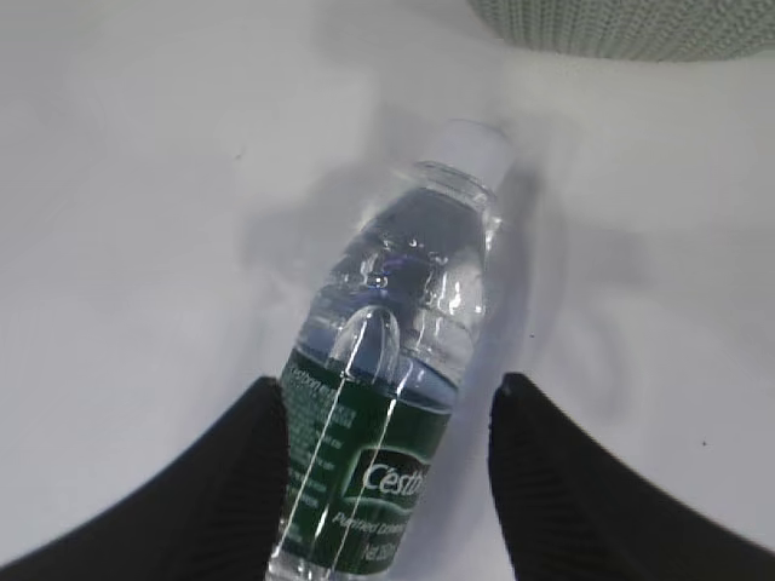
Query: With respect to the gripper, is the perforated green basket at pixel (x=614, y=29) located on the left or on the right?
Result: Right.
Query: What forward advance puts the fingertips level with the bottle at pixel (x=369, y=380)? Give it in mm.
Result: 54 mm.
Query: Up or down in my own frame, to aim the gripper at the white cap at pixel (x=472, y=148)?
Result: Up.
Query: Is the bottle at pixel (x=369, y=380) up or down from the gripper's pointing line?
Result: Down.
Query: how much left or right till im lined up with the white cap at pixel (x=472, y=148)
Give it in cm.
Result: Right by 3.4 cm.
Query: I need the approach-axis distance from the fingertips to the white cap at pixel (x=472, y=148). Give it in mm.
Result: 109 mm.
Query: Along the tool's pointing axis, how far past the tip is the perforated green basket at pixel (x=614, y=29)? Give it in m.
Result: 0.116 m.
